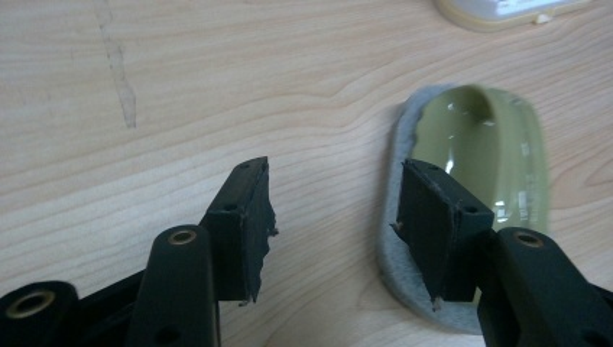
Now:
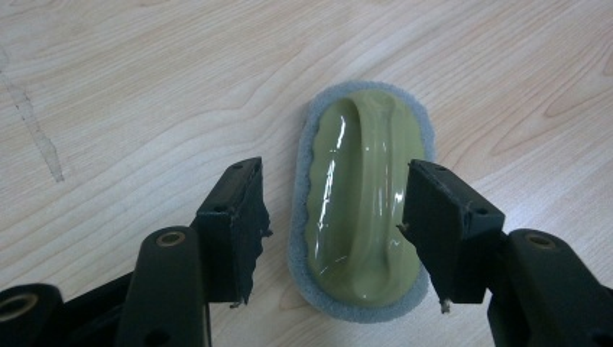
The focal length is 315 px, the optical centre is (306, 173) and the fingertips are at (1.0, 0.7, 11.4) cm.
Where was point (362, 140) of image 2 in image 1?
[497, 124]
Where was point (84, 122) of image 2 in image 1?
[171, 80]
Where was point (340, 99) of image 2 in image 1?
[447, 90]
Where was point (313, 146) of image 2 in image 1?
[415, 131]
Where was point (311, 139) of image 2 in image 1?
[413, 125]
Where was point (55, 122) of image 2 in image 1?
[142, 75]
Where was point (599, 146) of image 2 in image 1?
out of view
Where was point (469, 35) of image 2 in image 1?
[550, 78]
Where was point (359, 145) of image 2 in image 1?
[486, 130]
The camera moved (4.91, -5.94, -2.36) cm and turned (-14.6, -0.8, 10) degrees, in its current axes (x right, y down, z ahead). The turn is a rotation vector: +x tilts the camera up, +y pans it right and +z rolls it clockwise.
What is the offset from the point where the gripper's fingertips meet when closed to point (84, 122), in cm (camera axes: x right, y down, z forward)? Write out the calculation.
Same point in image 1: (171, 80)
Lens distortion: small
Without the rotation = (171, 80) rotated by (14.6, 0.8, -10) degrees = (139, 14)
Disparity in y = 14 - 122 = -108 px
Pixels from centre = 14 - 173 = -159 px
Depth = (focal length * move down - pixels from centre * move ahead) / disparity = (315 * (-5.94) - (-159) * (-2.36)) / (-108) = (-1871.1 - 375.24) / (-108) = -2246.34 / (-108) = 20.8 cm
Right of the camera ≈ -14.9 cm
Down from the camera ≈ -3.4 cm
From the fingertips = (right, down, depth) - fingertips = (-14.9, -3.4, 20.8) - (1.0, 0.7, 11.4) = (-15.9, -4.1, 9.4) cm
Would the fingertips close on that exact spot? no
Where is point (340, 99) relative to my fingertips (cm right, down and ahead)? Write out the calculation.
Same point in image 1: (447, 90)
Lens distortion: small
Without the rotation = (447, 90) rotated by (14.6, 0.8, -10) degrees = (444, -33)
Disparity in y = -33 - 99 = -132 px
Pixels from centre = -33 - 173 = -206 px
Depth = (focal length * move down - pixels from centre * move ahead) / disparity = (315 * (-5.94) - (-206) * (-2.36)) / (-132) = (-1871.1 - 486.16) / (-132) = -2357.26 / (-132) = 17.9 cm
Right of the camera = (x - centre x) * depth / focal length = (340 - 306) * 17.9 / 315 = 1.9 cm
Down from the camera = (y - centre y) * depth / focal length = (99 - 173) * 17.9 / 315 = -4.2 cm
From the fingertips = (right, down, depth) - fingertips = (1.9, -4.2, 17.9) - (1.0, 0.7, 11.4) = (0.9, -4.9, 6.5) cm
Would the fingertips close on that exact spot? no
